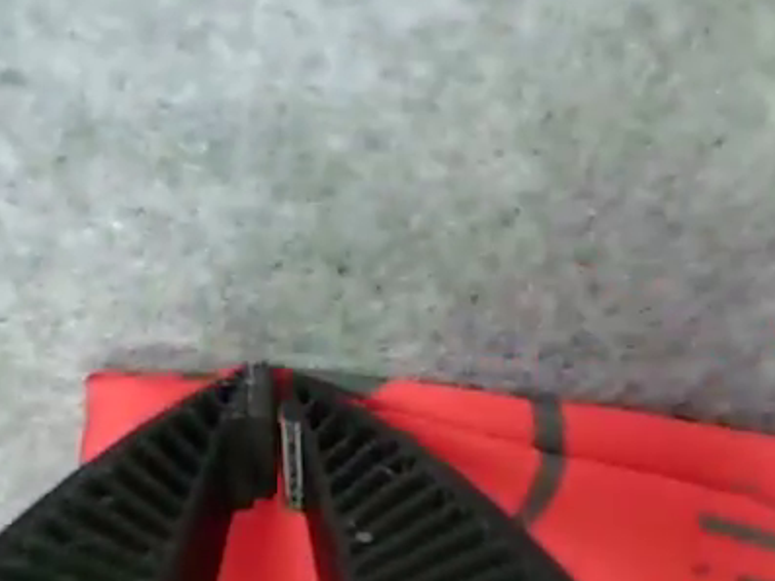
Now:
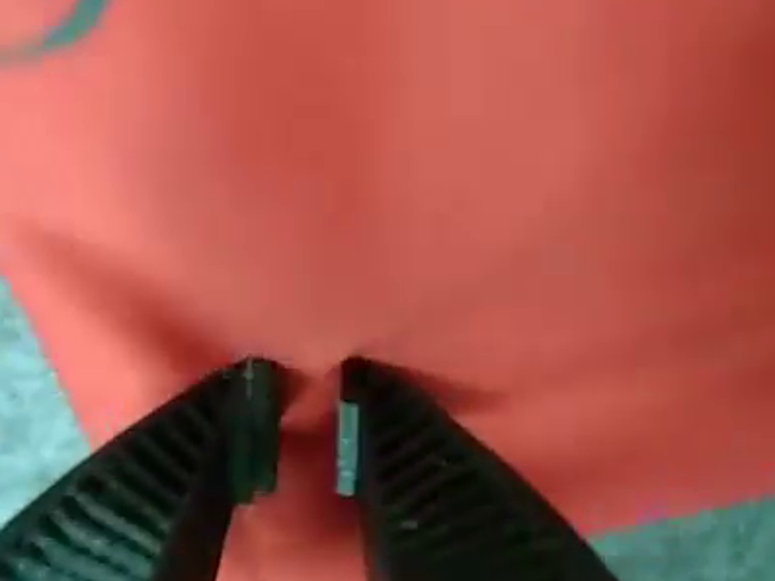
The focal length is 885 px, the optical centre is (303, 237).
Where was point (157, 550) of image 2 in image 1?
on the gripper
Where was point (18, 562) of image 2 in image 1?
on the gripper
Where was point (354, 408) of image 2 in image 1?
on the gripper
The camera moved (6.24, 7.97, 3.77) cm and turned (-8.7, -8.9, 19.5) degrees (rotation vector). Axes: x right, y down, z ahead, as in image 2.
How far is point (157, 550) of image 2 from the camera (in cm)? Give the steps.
In image 1: it moves with the camera, so can't triangulate
Estimated depth ≈ 8.9 cm
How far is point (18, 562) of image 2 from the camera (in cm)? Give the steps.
In image 1: it moves with the camera, so can't triangulate
Estimated depth ≈ 8.8 cm
